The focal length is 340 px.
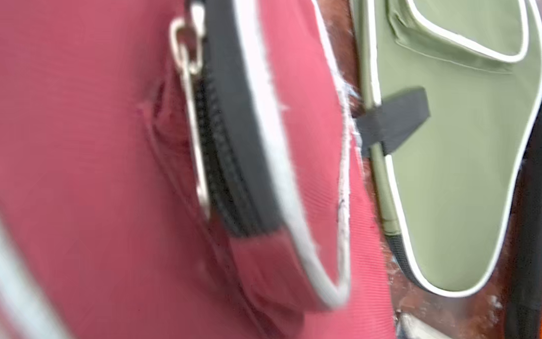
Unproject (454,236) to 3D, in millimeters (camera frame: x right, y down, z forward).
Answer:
(128, 43, 237)

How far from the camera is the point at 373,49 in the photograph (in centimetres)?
21.8

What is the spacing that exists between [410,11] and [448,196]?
0.120 metres

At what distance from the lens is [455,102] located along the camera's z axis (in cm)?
25.3

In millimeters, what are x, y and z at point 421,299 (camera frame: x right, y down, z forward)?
(107, 87, 243)

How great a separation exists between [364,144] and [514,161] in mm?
142

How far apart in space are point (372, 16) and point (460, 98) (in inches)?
3.82

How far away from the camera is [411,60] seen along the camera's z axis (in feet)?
0.772

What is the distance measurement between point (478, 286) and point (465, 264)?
0.060ft

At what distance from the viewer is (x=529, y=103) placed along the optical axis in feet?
0.935

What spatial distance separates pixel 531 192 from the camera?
29.1 centimetres

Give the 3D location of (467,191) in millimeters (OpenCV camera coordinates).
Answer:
(143, 15, 248)

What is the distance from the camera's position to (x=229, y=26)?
8.4 cm

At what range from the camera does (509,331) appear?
27.3 cm

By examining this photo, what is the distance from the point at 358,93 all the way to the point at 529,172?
18.8 centimetres

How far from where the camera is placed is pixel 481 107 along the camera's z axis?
0.264 m

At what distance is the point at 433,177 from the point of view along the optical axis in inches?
9.31
